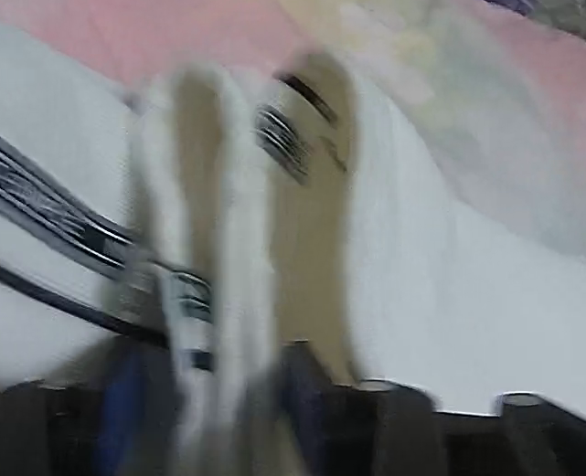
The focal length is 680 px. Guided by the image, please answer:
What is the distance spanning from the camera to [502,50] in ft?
1.823

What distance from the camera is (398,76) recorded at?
42.6 centimetres

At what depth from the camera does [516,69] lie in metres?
0.554

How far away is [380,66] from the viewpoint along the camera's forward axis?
0.420 metres

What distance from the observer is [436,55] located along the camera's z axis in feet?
1.543
